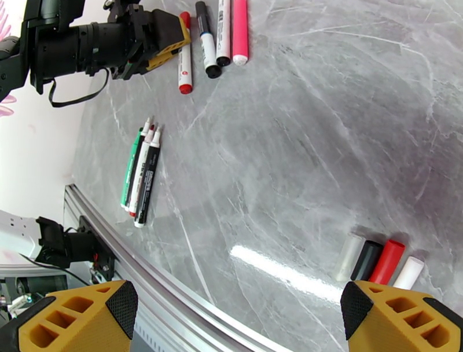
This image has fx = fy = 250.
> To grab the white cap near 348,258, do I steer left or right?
right
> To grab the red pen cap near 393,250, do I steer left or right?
right
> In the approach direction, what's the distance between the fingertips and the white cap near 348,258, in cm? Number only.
5.7
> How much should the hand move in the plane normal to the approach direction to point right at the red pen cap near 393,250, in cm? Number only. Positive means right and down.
10.4, 2.3
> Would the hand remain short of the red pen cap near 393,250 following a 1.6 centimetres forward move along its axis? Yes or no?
Yes.
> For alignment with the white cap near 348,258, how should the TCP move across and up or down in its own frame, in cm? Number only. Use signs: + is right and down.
7.9, 4.1
